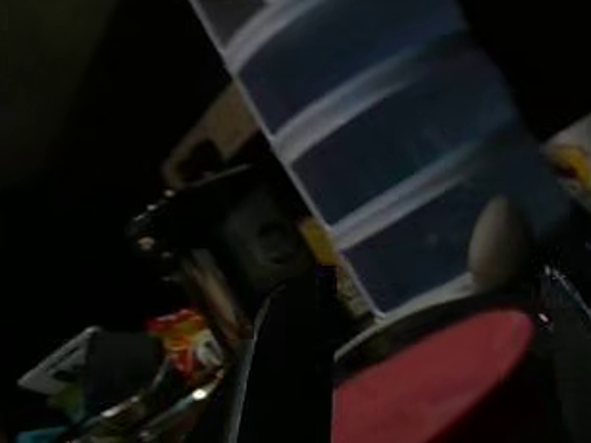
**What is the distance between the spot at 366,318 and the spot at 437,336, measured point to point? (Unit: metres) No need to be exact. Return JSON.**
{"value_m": 0.47}

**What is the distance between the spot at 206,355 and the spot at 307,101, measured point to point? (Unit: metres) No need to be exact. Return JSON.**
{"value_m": 0.58}

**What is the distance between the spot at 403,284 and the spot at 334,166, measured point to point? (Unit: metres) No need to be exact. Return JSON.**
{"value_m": 0.13}

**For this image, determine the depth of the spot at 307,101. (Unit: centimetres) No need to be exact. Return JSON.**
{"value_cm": 78}

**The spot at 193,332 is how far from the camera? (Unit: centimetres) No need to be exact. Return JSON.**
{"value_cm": 131}

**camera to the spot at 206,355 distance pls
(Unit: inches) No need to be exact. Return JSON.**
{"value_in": 49}

